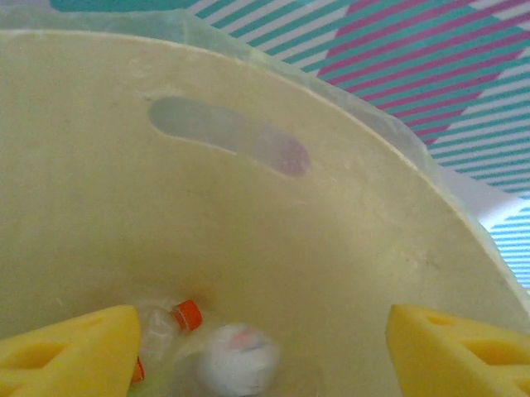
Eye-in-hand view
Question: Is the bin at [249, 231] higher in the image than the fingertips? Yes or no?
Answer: Yes.

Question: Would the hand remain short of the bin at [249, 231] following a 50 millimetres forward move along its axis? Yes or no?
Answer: Yes.

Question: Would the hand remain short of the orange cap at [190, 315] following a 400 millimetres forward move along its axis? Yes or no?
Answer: No.

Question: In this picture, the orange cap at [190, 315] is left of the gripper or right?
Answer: left

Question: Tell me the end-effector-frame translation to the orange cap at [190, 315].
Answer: Left by 69 millimetres, down by 170 millimetres, forward by 169 millimetres.

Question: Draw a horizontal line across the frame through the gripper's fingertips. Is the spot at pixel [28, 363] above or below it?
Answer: Below.

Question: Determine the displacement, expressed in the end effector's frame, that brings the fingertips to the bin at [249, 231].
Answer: Left by 8 millimetres, down by 46 millimetres, forward by 123 millimetres.

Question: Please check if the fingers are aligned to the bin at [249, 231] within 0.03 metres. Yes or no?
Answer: No.

